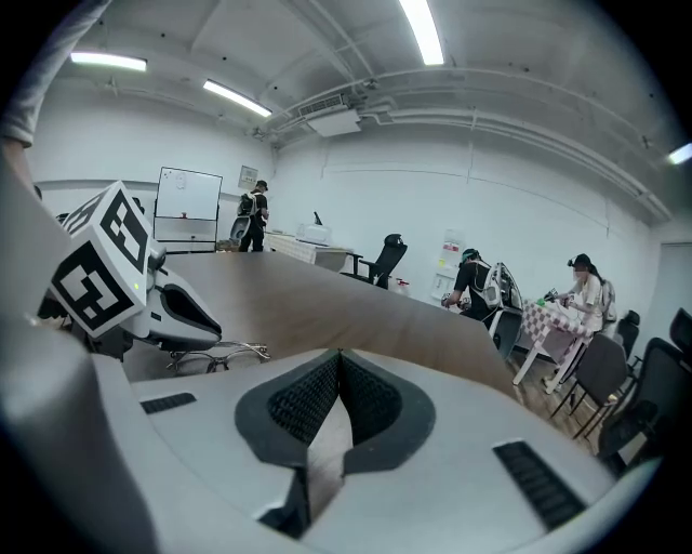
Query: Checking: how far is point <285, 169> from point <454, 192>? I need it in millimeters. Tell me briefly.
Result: Straight-line distance, point <285, 169> to point <454, 192>: 3622 mm.
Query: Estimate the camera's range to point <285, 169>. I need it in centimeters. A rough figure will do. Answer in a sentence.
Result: Point <285, 169> has a depth from the camera of 349 cm.
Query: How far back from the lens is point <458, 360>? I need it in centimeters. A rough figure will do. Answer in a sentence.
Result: From where the picture was taken, point <458, 360> is about 28 cm away.
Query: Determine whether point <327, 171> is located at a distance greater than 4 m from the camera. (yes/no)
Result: No.
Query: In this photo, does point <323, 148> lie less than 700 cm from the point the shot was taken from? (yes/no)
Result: Yes.
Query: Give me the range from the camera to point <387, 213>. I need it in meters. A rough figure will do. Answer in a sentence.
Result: The distance from the camera to point <387, 213> is 2.38 m.
